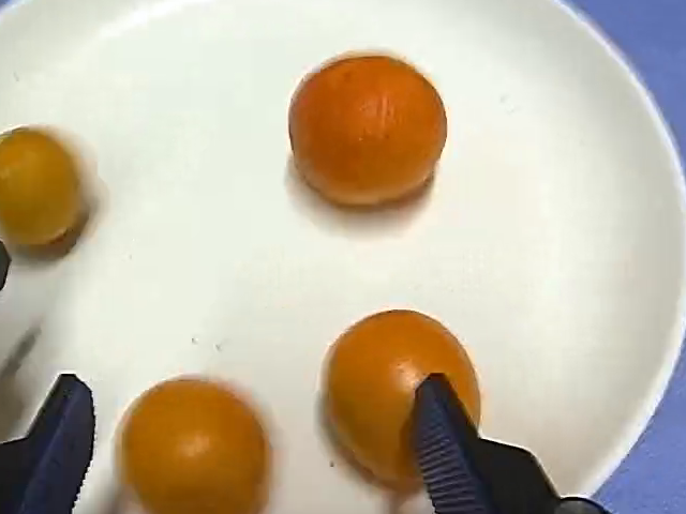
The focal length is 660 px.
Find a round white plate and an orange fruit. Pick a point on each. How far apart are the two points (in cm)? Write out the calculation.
Round white plate: pixel (172, 48), depth: about 25.1 cm
Orange fruit: pixel (379, 362), depth: about 14.0 cm
Difference in the image plane: about 11.5 cm
Depth difference = 25.1 - 14.0 = 11.1 cm
Total distance = sqrt(difference in the image plane^2 + depth difference^2) = sqrt(11.5^2 + 11.1^2) = 16.0 cm
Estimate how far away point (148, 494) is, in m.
0.134
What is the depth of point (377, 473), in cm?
14.4
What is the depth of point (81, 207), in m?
0.214
